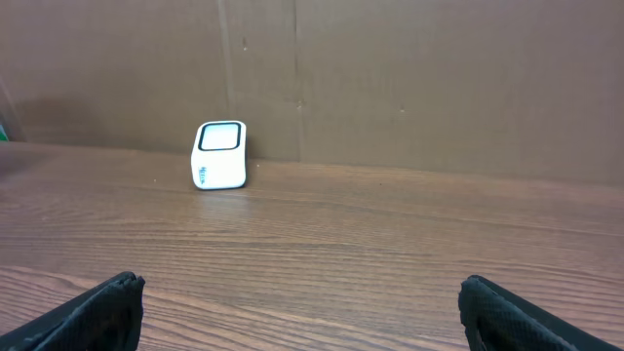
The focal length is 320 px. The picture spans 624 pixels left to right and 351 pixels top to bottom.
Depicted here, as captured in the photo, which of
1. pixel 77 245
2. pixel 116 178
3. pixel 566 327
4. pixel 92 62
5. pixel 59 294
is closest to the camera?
pixel 566 327

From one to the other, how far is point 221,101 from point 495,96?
0.507 metres

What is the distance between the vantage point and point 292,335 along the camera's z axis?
29.0cm

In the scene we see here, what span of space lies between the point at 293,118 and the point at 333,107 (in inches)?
3.26

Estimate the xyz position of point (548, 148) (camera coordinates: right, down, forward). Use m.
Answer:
(0.413, -0.044, 0.541)

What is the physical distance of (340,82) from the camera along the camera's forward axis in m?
0.577

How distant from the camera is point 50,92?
750mm

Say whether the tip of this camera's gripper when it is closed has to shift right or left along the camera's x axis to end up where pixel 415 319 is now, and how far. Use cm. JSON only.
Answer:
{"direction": "right", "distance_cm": 10.3}

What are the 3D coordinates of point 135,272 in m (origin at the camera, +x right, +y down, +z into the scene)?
(-0.204, 0.115, 0.368)

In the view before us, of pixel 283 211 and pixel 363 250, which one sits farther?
pixel 283 211

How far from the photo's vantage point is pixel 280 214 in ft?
1.563

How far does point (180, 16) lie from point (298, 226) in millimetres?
463

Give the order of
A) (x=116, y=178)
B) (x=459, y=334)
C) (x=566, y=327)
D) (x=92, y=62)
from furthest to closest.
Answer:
(x=92, y=62) > (x=116, y=178) > (x=459, y=334) > (x=566, y=327)

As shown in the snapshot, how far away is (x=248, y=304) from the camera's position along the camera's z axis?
12.74 inches

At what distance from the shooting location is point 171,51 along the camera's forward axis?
629mm

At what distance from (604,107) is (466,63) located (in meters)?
0.222

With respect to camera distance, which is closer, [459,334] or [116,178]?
[459,334]

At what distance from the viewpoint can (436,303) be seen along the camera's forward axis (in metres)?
0.319

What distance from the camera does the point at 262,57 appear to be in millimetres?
590

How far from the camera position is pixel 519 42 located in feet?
1.601

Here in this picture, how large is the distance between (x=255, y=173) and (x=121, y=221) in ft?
0.789

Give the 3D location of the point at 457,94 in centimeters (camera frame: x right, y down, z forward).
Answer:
(25.4, -13.7, 53.9)

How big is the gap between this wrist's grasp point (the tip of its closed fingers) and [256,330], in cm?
23.5

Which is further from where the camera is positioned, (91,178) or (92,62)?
(92,62)

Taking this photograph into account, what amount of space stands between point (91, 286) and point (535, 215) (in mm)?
588

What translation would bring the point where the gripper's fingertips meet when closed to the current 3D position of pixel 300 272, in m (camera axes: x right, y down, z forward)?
(-0.010, 0.078, 0.270)

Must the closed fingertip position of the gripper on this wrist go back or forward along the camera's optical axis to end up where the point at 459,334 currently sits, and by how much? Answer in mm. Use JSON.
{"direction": "forward", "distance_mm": 192}
